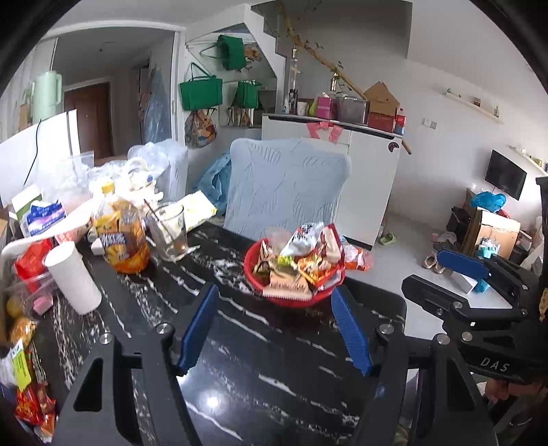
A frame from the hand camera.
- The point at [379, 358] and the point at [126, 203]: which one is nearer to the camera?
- The point at [379, 358] is closer.
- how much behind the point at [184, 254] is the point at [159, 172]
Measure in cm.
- The gap is 20.6 cm.
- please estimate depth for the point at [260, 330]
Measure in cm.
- Roughly 31.0 cm.
